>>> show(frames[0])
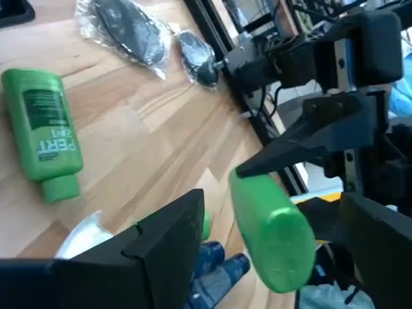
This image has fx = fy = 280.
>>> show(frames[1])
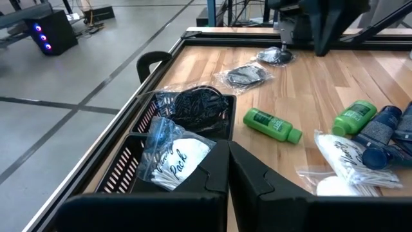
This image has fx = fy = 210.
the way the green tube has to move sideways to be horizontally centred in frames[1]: left.
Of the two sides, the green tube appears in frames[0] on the left.
